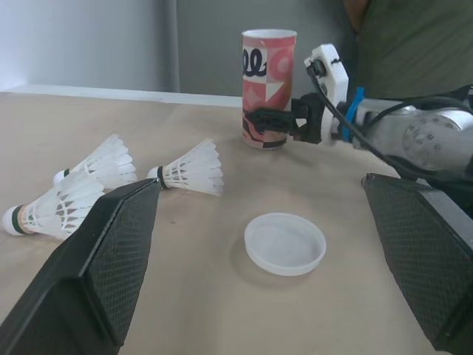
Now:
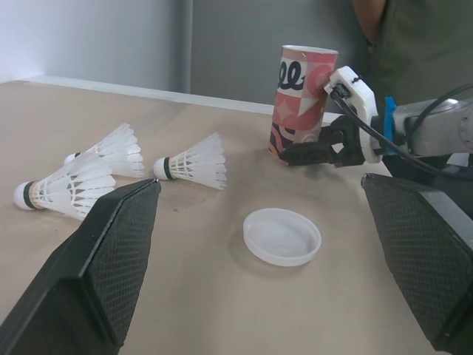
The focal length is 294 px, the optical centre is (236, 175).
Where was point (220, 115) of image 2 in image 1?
[212, 115]
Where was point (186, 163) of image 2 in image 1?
[180, 171]
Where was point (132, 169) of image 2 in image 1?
[125, 181]
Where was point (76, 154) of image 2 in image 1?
[65, 173]
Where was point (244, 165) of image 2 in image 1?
[241, 167]
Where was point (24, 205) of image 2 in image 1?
[14, 231]
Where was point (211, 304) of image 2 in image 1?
[216, 324]
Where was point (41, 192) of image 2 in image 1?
[30, 217]
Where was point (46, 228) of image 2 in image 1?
[39, 253]
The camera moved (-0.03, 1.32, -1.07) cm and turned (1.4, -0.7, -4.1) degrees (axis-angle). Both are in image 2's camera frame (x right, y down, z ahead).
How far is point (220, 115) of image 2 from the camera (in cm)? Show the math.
Same point in image 1: (212, 115)
Lens distortion: small
With the camera's turn undone = (212, 115) rotated by (-1.4, 0.7, 4.1) degrees = (220, 121)
Shift in y = 121 - 115 = 6 px, too small to triangulate
Estimated depth ≈ 59.7 cm
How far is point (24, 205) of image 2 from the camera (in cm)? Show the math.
Same point in image 1: (14, 231)
Lens distortion: small
With the camera's turn undone = (14, 231) rotated by (-1.4, 0.7, 4.1) degrees = (15, 222)
Shift in y = 222 - 205 = 17 px
Pixels from centre = 222 - 175 = 47 px
Depth = (focal length · move down - pixels from centre · move ahead) / shift = (294 · 1.32 - 47 · (-1.07)) / 17 = (388.08 - (-50.29)) / 17 = 438.37 / 17 = 25.8 cm
